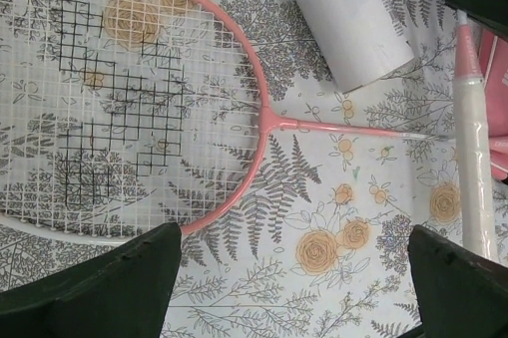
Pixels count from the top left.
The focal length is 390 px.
What's the distance to the racket at pixel (126, 122) from the camera position in centimeters? Roughly is fine.
29
If you want to line up with the racket at pixel (126, 122), is it a left or a right move?
left
